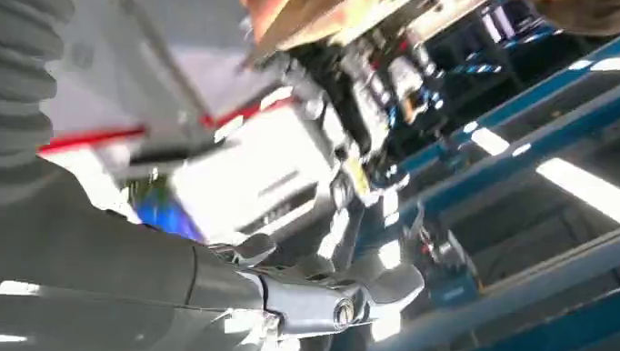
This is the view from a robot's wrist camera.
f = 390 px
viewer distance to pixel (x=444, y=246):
2.25 meters
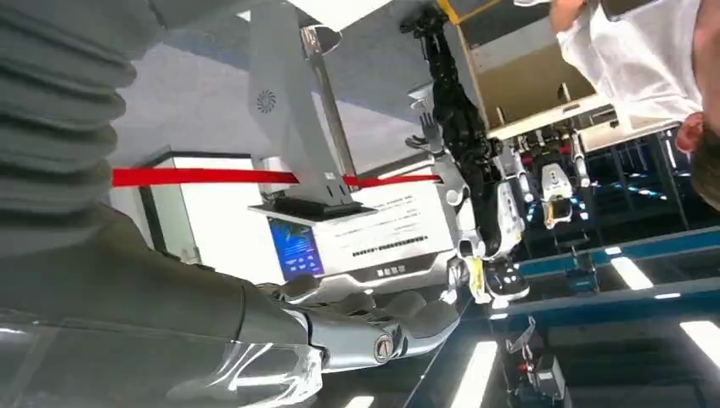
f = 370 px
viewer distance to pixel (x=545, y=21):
2.53 meters
